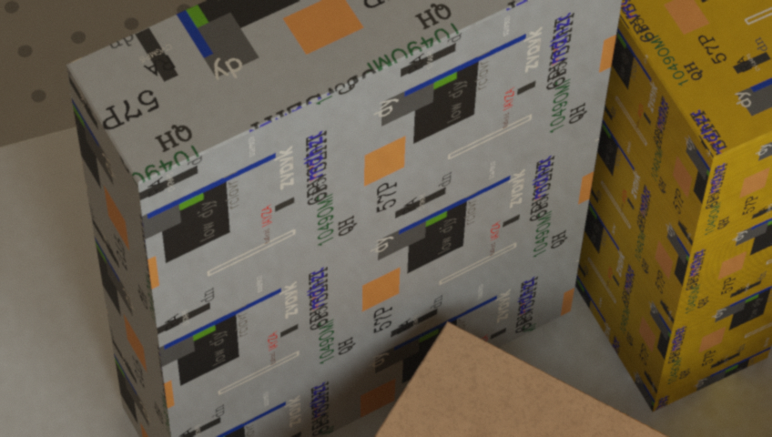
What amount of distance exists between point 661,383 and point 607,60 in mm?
202

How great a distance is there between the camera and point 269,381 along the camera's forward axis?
3.787 ft

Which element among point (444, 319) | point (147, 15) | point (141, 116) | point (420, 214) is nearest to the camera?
point (141, 116)

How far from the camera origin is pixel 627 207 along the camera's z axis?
115.8cm

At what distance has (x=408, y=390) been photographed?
115.0cm

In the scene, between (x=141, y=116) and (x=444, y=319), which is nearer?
(x=141, y=116)

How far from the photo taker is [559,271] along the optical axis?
4.011 feet

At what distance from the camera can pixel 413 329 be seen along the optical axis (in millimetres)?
1189

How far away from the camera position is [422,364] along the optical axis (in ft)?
3.793

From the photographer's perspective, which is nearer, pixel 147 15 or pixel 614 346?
pixel 614 346

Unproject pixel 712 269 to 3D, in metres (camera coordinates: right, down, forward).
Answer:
(0.137, 0.022, 1.135)

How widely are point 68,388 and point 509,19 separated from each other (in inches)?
13.54

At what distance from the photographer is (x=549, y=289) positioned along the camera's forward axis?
1233 millimetres

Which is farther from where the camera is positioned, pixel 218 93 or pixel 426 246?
pixel 426 246

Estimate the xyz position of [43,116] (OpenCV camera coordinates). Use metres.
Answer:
(-0.267, -0.080, 2.112)

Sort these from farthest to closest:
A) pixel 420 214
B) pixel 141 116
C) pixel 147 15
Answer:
pixel 147 15 > pixel 420 214 > pixel 141 116

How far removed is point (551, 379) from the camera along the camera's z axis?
1.154 metres

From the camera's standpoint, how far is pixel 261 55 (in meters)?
0.985

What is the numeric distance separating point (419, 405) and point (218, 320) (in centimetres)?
11.2

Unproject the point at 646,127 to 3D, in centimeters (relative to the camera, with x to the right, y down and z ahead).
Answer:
(10.6, -3.7, 109.6)

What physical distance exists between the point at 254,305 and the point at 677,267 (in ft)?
0.592

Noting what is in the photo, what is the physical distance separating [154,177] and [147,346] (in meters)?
0.155

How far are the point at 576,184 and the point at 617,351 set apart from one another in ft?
0.421
